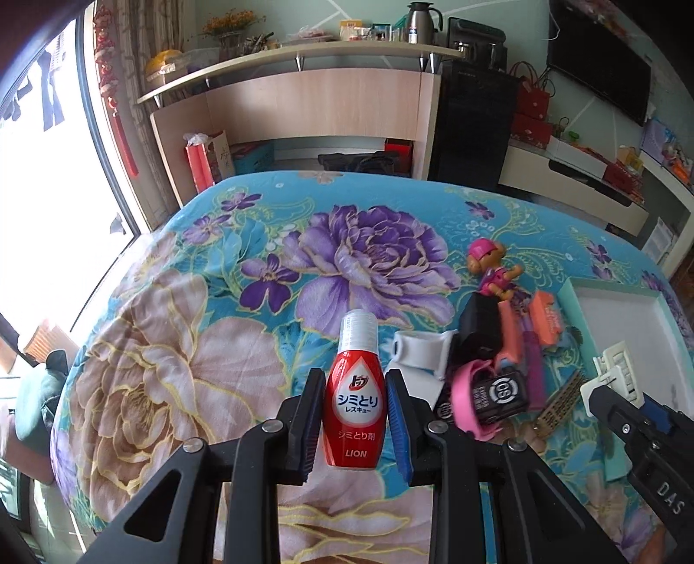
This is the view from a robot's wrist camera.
1. To pick up the small red bottle, how wide is it across? Answer in a sentence.
The true width of the small red bottle is 1.0 inches.
2. Depth estimate for the small red bottle, please. Answer in a sentence.
The small red bottle sits 3.8 inches from the camera.
